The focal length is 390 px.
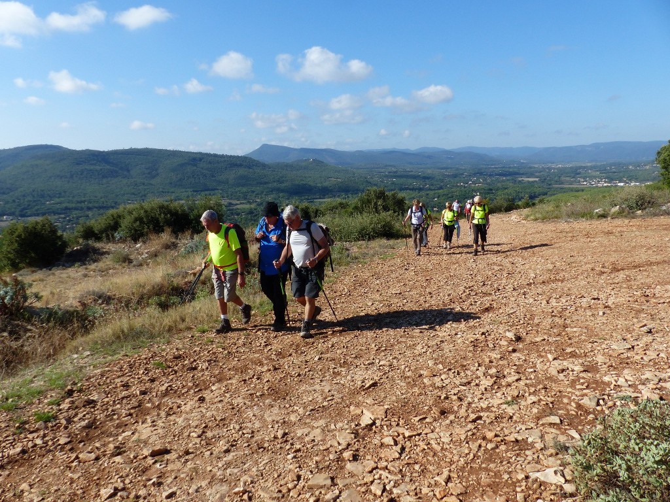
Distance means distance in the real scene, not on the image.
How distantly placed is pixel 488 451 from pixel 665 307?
3924 mm

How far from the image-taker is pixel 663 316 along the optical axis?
14.9ft

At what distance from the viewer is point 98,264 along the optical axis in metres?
15.5

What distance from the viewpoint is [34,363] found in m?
4.94

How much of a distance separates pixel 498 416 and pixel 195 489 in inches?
86.5

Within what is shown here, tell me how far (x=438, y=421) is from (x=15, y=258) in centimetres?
2088

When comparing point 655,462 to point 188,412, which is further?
point 188,412

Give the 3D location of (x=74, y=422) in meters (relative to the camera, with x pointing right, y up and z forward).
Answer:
(-2.33, -1.54, 3.45)

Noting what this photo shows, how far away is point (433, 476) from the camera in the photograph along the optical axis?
2.37m

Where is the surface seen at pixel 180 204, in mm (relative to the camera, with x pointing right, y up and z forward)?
(-8997, 2682, 22391)

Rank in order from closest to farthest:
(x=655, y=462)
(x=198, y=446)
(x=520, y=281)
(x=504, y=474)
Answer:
1. (x=655, y=462)
2. (x=504, y=474)
3. (x=198, y=446)
4. (x=520, y=281)

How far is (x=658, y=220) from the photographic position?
1329cm

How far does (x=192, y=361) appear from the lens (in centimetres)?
461

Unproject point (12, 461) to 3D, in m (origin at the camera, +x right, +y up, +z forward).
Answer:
(-2.49, -1.63, 2.97)

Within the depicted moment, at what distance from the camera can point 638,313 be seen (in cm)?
472

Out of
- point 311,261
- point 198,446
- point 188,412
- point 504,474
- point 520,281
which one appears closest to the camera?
point 504,474

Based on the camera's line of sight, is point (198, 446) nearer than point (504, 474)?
No

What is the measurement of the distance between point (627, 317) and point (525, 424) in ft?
9.48

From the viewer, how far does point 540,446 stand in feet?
8.18

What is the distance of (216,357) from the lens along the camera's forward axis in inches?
186

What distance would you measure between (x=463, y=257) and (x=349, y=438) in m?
8.04

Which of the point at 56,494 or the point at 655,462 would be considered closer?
the point at 655,462

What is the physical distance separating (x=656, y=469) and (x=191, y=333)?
5228 mm
